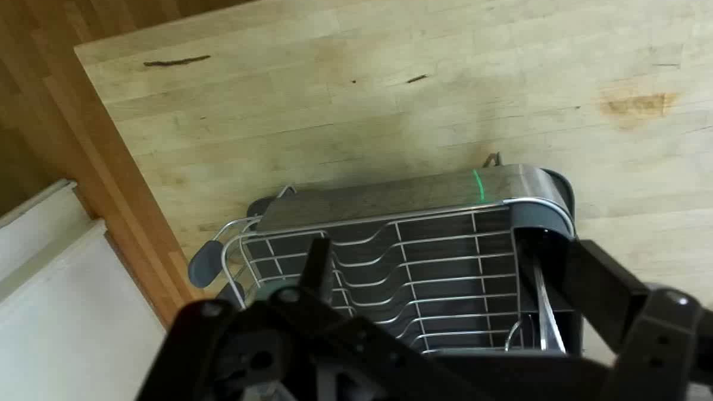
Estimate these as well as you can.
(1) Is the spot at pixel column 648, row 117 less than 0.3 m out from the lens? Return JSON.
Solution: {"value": false}
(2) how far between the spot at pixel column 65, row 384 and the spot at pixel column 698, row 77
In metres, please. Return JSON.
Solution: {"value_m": 2.138}
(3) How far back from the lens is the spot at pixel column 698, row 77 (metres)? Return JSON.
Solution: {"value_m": 0.408}
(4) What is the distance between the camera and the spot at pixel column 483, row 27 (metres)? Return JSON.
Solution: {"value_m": 0.420}
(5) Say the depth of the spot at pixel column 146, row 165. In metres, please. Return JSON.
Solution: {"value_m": 0.581}
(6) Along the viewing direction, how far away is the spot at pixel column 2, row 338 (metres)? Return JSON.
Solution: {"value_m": 1.530}
